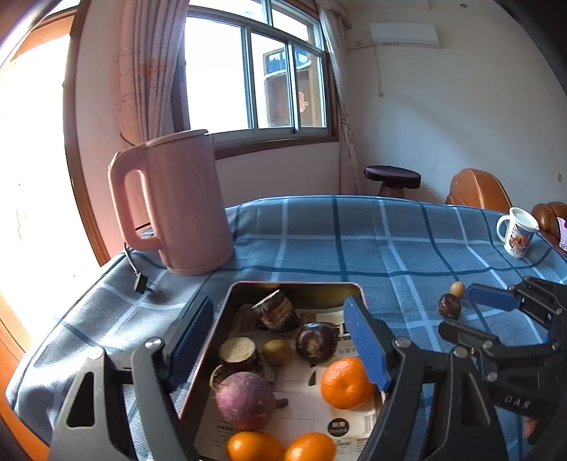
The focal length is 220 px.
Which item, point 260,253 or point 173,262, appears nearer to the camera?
point 173,262

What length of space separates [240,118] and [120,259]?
1.284 metres

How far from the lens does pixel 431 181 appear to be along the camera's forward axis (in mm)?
1959

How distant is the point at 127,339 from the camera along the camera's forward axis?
20.1 cm

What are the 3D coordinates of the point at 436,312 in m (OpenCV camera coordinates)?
(0.214, 0.094, 0.222)

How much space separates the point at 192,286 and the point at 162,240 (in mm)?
91

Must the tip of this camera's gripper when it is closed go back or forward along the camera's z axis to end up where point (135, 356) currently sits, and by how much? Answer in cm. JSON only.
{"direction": "back", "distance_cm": 6.8}

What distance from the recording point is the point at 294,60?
1384 mm

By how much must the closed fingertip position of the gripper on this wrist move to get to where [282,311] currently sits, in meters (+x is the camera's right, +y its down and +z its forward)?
(0.006, 0.035, 0.083)

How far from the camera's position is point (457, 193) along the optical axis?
137.3cm

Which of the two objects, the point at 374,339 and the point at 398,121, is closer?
the point at 374,339

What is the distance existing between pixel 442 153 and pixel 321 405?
2.645 m

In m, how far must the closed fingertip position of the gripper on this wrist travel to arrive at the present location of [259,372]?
0.102

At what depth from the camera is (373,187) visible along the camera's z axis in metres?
2.319

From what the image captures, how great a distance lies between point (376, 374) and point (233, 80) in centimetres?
157.6

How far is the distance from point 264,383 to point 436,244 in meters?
0.412

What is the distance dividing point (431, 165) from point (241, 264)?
2532 mm

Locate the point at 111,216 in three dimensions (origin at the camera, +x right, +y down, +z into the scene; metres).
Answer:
(-0.755, -0.120, 0.769)

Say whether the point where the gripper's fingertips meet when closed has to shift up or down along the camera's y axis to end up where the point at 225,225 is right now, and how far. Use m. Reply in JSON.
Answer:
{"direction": "up", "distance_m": 0.065}

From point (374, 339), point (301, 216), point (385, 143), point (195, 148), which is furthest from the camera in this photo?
point (385, 143)

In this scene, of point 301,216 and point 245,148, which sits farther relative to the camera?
point 245,148

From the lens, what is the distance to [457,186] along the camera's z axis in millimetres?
1356

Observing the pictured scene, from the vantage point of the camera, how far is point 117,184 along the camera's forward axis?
239 millimetres

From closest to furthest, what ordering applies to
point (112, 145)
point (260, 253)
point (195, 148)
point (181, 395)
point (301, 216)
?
1. point (181, 395)
2. point (195, 148)
3. point (260, 253)
4. point (301, 216)
5. point (112, 145)

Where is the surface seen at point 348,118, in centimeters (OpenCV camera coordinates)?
(80.4, -140.6, 206.7)

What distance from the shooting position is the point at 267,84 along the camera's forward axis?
1356 mm

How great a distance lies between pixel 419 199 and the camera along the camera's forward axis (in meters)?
2.151
